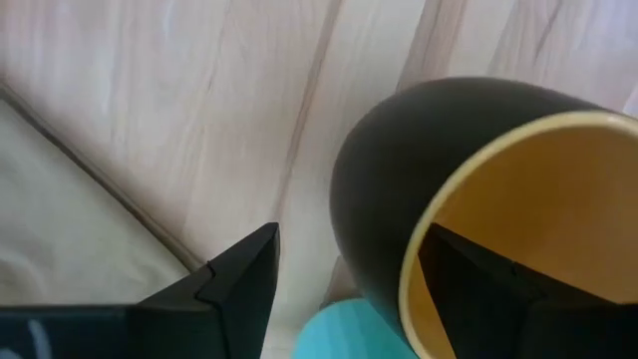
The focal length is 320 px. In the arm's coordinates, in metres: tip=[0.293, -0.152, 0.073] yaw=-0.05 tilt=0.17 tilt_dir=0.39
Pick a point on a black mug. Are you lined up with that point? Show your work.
Black mug: pixel (492, 128)
Going straight down, the gripper lands at: (351, 238)
Offset right in the image: about 0.029 m
Offset up in the image: about 0.040 m
Image right, in the arm's axes = (cos(yaw), sin(yaw)) = (cos(-0.05), sin(-0.05)) = (0.999, -0.050)
Image up, in the arm's axes = (-sin(yaw), cos(yaw)) = (0.050, 0.999)
Move = offset right * image right + offset up * image up = 0.029 * (0.999, -0.050) + 0.040 * (0.050, 0.999) = (0.031, 0.039) m
Target = tip + move = (0.293, -0.152) + (0.031, 0.039) = (0.324, -0.113) m
Length of the move = sqrt(0.031^2 + 0.039^2) = 0.050 m
Lined up (within 0.02 m)? 0.050 >= 0.02, so no
